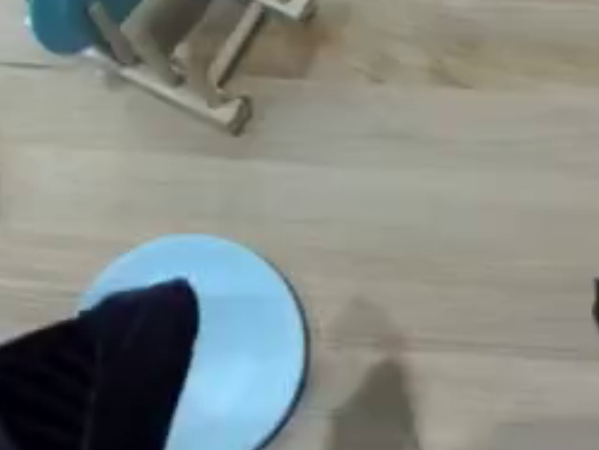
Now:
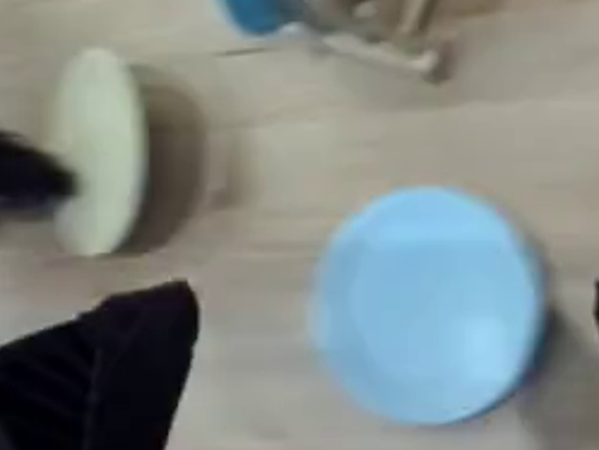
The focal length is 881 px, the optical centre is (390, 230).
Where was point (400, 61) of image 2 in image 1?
[198, 107]
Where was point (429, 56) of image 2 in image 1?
[231, 108]
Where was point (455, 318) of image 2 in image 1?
[221, 367]
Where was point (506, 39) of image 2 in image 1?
[306, 105]
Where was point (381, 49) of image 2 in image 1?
[179, 91]
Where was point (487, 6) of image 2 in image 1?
[290, 71]
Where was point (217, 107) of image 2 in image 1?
out of view
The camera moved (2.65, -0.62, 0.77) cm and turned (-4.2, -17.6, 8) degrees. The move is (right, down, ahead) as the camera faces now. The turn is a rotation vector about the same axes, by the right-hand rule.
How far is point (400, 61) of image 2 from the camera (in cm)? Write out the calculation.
In image 1: (198, 107)
Lens distortion: small
Without the rotation = (198, 107) rotated by (4.2, 17.6, -8) degrees = (451, 52)
Shift in x = 451 - 400 = 51 px
Pixels from centre = 451 - 390 = 61 px
Depth = (focal length × move right - pixels from centre × move ahead) / shift = (881 × 2.65 - 61 × 0.77) / 51 = (2334.65 - 46.97) / 51 = 2287.68 / 51 = 44.9 cm
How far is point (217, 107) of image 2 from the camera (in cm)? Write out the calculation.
In image 1: out of view, so can't triangulate
Depth ≈ 49.4 cm
